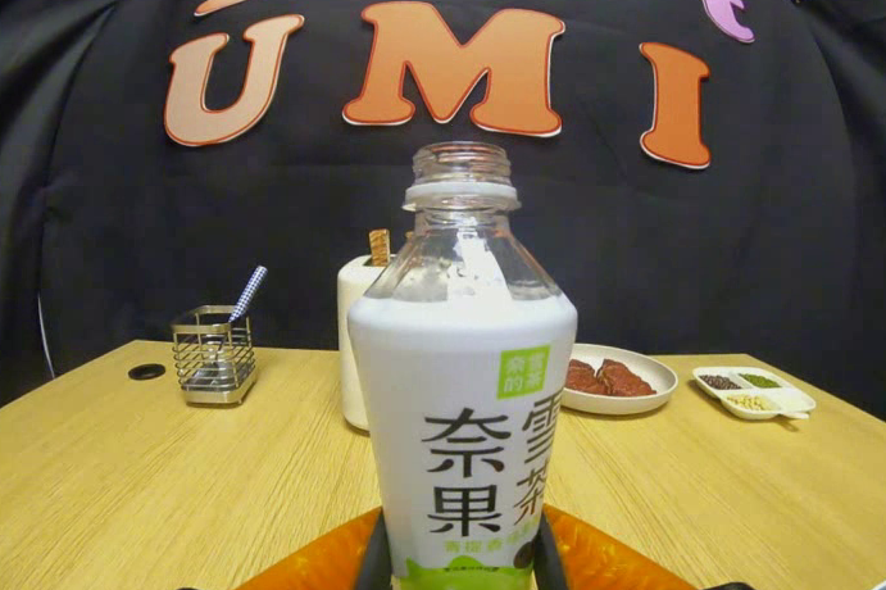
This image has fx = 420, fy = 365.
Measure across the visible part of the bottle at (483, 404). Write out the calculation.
True size: about 4.5 cm
Opposite edges: (367, 404), (559, 404)
Size in pixels = 559 - 367 = 192 px
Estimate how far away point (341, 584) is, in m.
0.089
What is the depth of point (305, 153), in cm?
55.0
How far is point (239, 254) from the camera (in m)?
0.588
